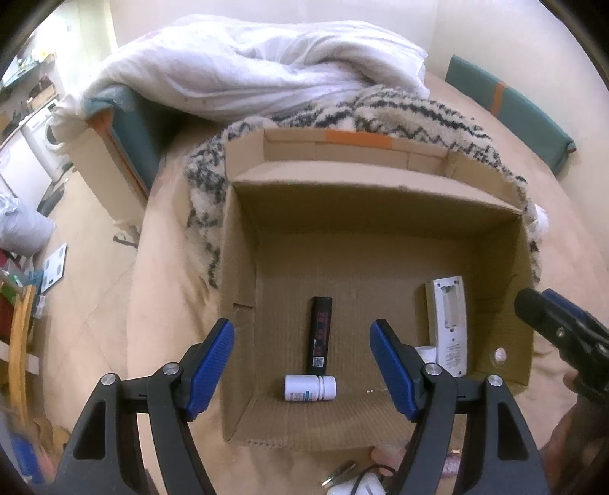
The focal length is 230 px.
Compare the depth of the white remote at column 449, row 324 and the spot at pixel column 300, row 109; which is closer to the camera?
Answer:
the white remote at column 449, row 324
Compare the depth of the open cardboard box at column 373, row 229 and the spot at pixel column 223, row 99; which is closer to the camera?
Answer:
the open cardboard box at column 373, row 229
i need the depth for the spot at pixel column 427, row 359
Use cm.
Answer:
20.3 centimeters
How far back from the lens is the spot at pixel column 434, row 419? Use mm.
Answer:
49 millimeters
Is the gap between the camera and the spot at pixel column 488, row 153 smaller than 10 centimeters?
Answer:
nope
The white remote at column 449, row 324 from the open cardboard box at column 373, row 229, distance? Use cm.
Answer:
13.8 centimeters
